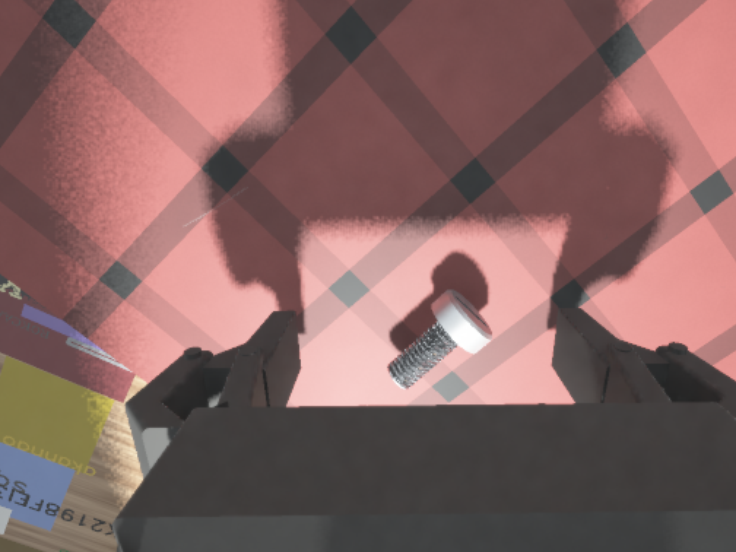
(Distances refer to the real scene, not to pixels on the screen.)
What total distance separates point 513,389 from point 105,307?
0.160m

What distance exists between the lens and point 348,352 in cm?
16.8

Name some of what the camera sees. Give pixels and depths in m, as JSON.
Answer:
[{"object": "bolt", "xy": [440, 340], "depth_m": 0.146}]

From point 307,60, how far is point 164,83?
0.148ft

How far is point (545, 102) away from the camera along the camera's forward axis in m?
0.131

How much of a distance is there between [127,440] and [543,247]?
0.187 meters

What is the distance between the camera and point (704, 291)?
150 mm

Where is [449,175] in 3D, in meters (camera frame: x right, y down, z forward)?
(0.028, -0.033, 0.142)

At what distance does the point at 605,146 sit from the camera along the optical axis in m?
0.135

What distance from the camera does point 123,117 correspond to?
0.465 ft

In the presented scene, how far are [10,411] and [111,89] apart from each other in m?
0.140

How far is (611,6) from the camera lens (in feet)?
0.397

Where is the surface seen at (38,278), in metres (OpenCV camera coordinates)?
(-0.117, 0.001, 0.164)

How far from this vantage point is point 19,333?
17.4 cm

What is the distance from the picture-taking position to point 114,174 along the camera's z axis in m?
0.148
